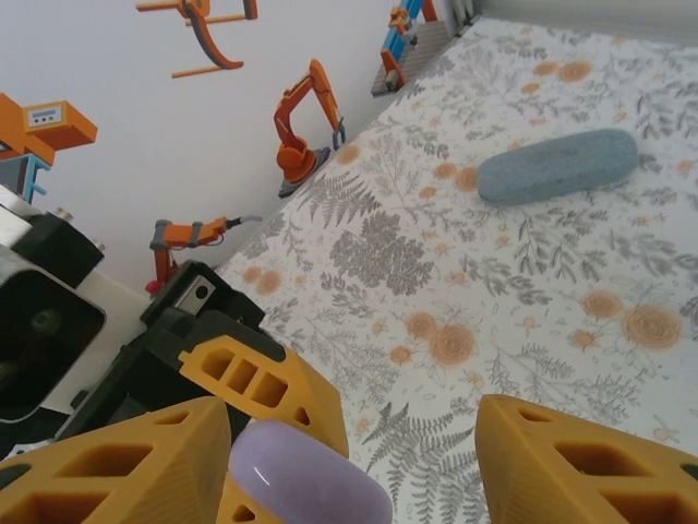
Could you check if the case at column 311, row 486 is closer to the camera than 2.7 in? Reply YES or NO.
NO.
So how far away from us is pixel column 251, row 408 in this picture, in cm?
14 cm.
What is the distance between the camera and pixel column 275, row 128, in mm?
700 mm.
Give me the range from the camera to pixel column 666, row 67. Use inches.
20 in.
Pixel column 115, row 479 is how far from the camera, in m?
0.06 m.
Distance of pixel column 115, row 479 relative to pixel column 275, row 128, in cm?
69 cm.
